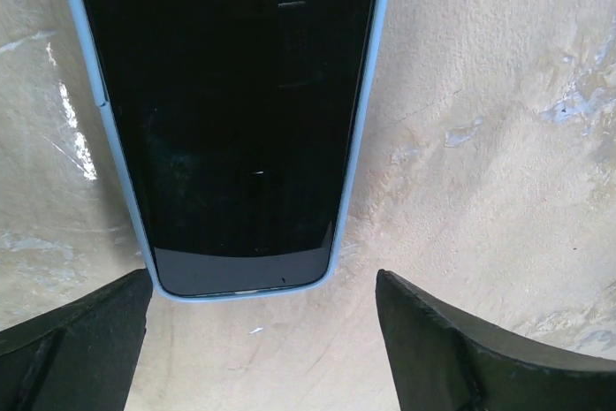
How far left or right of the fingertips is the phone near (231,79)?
Roughly 0.006 meters to the left.
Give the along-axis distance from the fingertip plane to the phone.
Still 0.018 meters.
